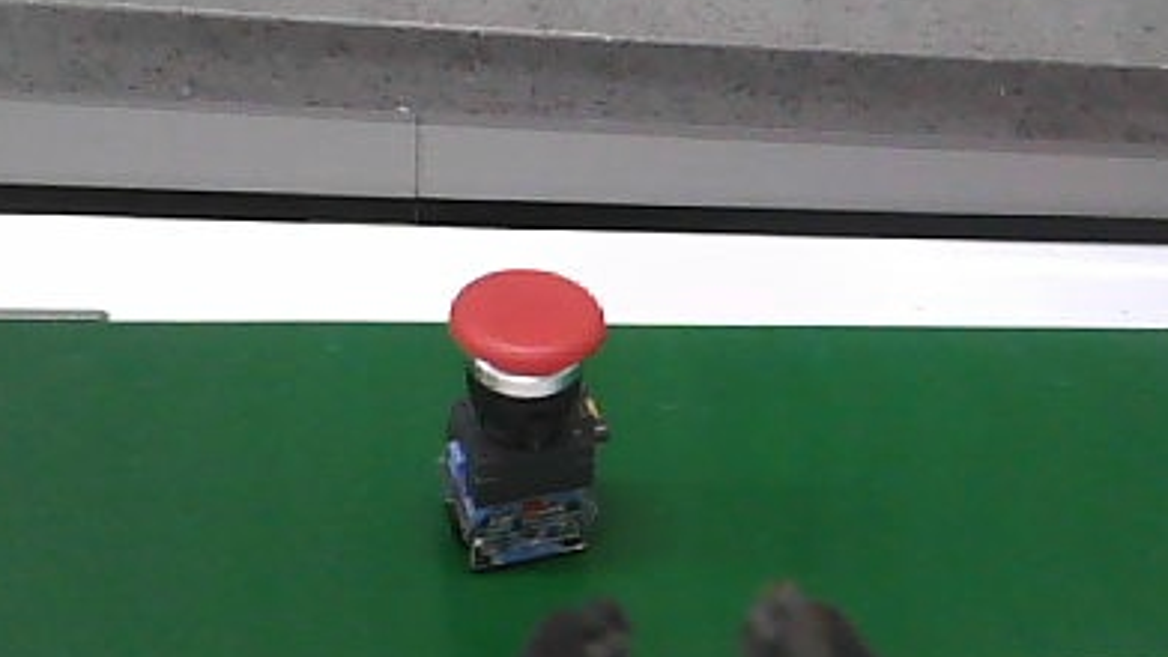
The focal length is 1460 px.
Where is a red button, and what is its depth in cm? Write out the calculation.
Position in the image: (530, 324)
Endpoints: (452, 322), (604, 322)
Apparent span = 604 - 452 = 152 px
Real span: about 3.7 cm
Depth = focal length * real span / apparent span = 1460 * 3.7 / 152 = 35.5 cm
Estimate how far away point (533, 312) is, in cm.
35.5
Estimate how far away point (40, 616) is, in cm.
35.8
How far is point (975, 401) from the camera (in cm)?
46.5
